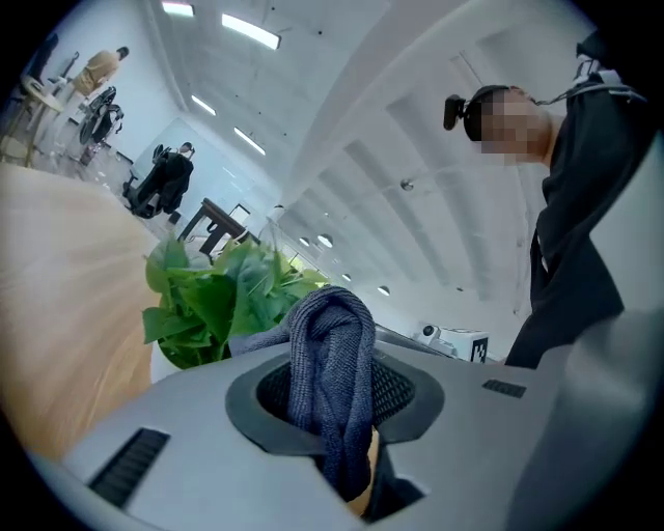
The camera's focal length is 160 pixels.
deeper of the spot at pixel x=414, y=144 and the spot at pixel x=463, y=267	The spot at pixel x=463, y=267.
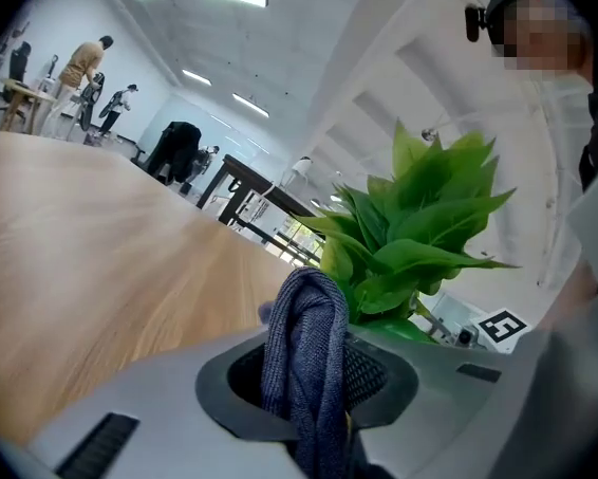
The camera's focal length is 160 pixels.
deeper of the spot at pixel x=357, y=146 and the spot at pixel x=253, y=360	The spot at pixel x=357, y=146.
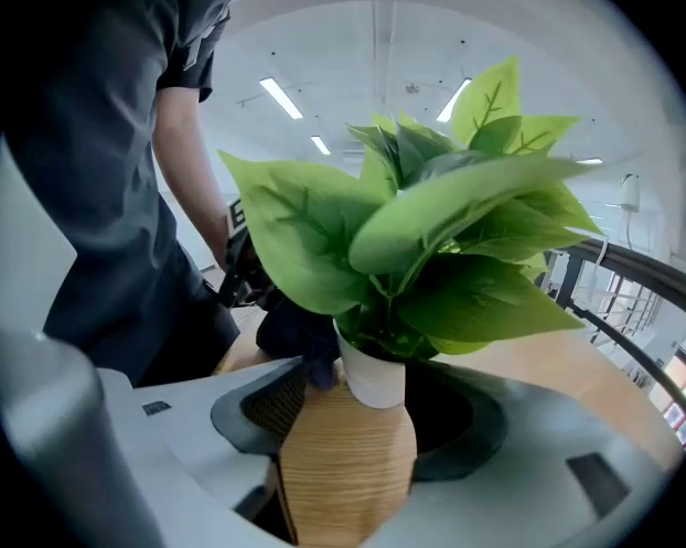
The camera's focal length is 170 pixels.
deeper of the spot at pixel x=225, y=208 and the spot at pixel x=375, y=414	The spot at pixel x=225, y=208.
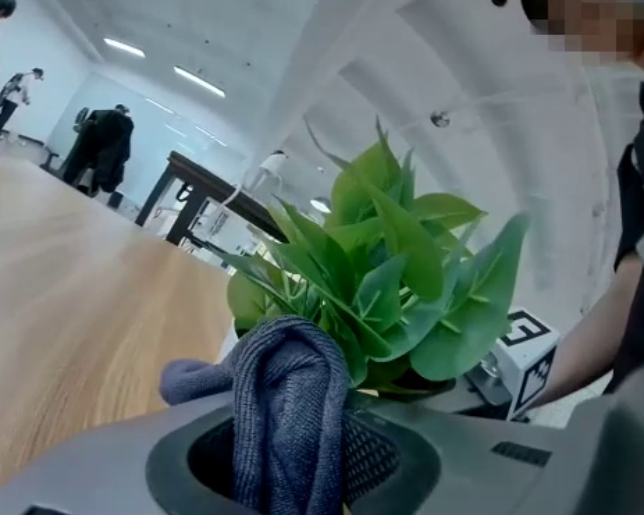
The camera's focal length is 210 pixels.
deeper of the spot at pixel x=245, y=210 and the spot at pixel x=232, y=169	The spot at pixel x=232, y=169.
